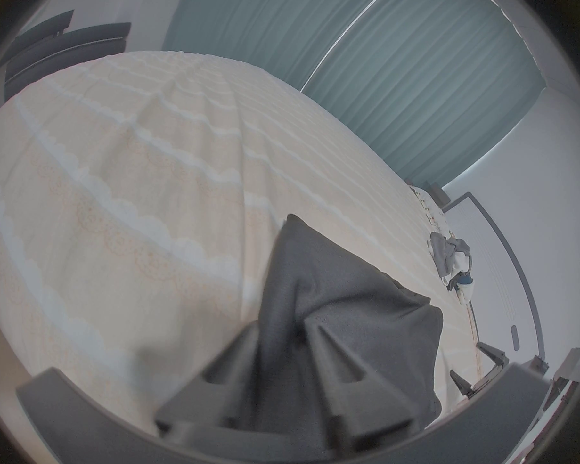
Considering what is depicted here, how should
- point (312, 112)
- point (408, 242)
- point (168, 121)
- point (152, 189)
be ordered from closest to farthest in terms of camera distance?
1. point (152, 189)
2. point (168, 121)
3. point (408, 242)
4. point (312, 112)

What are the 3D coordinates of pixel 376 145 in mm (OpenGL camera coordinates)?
(813, 810, -1360)

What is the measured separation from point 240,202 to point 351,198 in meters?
0.22

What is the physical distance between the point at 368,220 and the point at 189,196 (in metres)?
0.27

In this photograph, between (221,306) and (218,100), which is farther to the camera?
(218,100)

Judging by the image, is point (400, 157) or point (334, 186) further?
point (400, 157)

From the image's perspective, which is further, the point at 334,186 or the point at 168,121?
the point at 334,186

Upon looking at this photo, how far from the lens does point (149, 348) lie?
0.06 meters

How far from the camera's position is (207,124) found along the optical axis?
17.4cm

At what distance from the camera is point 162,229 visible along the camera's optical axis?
0.09 meters

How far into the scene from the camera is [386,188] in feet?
1.82

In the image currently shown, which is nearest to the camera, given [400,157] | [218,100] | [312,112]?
[218,100]

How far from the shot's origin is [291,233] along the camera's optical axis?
5.69 inches

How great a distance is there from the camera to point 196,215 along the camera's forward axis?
4.39 inches

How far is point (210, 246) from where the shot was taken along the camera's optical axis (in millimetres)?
105

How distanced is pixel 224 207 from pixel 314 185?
0.477 ft

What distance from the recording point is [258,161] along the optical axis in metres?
0.19

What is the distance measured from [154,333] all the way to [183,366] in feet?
0.08

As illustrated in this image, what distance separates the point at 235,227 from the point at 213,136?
0.13 metres

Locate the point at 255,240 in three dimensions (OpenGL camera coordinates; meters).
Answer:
(-0.027, -0.006, -0.128)

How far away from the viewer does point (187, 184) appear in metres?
0.12

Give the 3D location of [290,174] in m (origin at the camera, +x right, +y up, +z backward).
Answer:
(0.001, 0.076, -0.214)

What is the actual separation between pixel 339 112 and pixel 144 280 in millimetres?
1672
